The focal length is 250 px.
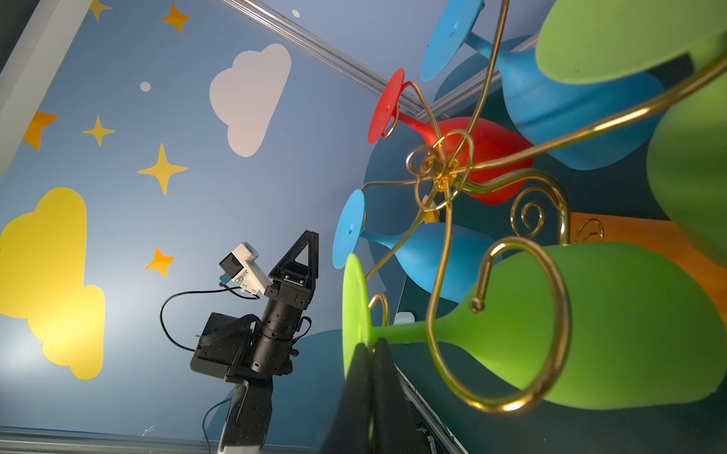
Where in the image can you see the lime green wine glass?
[589,326]

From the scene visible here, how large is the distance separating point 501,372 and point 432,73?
18.4 centimetres

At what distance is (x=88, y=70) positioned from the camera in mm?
575

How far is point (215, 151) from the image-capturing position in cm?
66.0

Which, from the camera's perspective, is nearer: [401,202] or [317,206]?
[317,206]

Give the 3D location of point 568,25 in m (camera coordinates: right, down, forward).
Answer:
(0.081, -0.068, 0.102)

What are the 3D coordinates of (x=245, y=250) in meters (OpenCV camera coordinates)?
(-0.197, 0.065, 0.417)

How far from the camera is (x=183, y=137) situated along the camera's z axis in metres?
0.637

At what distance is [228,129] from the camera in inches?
26.42

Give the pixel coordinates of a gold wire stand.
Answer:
(440, 176)

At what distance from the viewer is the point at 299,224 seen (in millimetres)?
731

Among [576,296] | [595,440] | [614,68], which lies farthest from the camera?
[595,440]

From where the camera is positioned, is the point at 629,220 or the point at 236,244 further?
the point at 236,244

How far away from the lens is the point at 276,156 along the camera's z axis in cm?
71.1

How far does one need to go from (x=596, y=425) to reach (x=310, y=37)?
908mm

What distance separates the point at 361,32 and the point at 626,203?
62.8 centimetres

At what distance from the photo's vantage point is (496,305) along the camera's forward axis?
119 mm

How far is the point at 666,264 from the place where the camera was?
0.395 ft

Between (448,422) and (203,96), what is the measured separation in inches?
34.55
